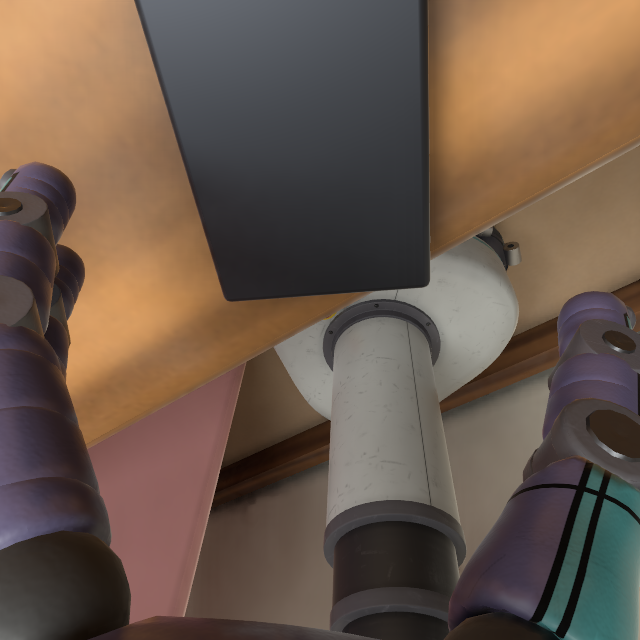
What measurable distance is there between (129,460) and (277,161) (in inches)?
24.65

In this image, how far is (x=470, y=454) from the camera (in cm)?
107.8

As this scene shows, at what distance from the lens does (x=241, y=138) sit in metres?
0.10

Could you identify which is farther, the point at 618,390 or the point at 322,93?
the point at 322,93

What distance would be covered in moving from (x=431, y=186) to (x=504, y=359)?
1056 mm

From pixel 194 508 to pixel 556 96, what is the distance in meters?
0.70

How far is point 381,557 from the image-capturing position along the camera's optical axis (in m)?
0.49

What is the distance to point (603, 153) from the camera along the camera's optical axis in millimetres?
115

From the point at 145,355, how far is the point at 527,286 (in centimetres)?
101.7

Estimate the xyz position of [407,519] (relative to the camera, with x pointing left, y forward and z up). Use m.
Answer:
(-0.087, 0.516, -0.199)

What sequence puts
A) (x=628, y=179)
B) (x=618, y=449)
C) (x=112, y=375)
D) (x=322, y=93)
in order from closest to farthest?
(x=618, y=449)
(x=322, y=93)
(x=112, y=375)
(x=628, y=179)

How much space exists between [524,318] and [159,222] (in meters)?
1.08

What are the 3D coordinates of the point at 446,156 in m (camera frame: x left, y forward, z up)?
(-0.028, 0.116, 0.037)

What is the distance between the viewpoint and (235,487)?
139.7 cm

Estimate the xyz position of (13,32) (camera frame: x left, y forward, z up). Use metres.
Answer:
(0.062, 0.105, 0.058)

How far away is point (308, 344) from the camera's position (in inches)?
32.92

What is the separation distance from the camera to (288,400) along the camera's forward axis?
129.4 cm

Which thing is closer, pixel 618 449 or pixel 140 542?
pixel 618 449

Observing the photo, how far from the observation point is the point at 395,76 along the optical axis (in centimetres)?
9.6

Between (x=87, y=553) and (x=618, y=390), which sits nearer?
(x=87, y=553)

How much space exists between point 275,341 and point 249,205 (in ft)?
0.18

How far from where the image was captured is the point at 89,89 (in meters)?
0.11

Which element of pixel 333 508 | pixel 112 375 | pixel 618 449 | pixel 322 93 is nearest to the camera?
pixel 618 449
